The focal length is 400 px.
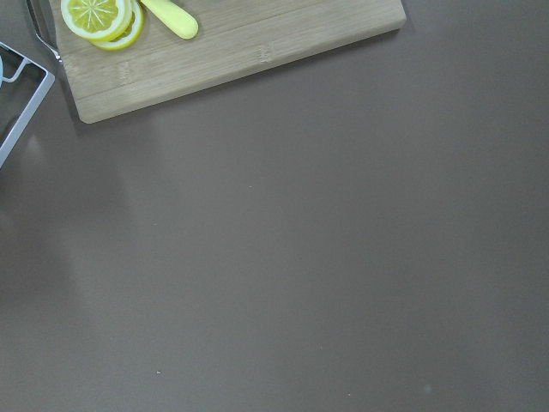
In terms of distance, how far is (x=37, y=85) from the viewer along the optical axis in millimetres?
386

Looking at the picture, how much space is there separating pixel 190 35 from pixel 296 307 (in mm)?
280

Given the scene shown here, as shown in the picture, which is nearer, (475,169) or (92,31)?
(92,31)

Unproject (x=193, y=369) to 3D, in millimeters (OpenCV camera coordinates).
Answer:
(-80, 157, 390)

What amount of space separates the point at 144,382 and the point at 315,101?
323 millimetres

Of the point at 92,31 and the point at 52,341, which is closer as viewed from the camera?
the point at 92,31

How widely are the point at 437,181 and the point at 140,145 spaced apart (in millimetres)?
299

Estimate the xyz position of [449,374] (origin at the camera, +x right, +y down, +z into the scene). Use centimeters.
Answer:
(17.4, 16.7, 39.9)

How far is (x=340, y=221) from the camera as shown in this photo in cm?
39.8

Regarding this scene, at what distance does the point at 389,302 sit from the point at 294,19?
11.51 inches

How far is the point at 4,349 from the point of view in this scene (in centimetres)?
38.3

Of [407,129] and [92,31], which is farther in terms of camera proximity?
[407,129]

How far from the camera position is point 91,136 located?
391 mm

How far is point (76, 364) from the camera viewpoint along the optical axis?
386mm

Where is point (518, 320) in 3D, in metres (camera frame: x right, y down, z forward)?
(0.247, 0.114, 0.403)

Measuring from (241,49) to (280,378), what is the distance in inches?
12.69

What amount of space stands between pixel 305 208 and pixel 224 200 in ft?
0.266

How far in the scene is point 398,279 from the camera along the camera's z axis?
0.399 m

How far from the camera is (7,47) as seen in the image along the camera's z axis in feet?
1.246

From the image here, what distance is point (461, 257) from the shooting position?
1.318 feet

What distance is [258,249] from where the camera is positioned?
0.394m
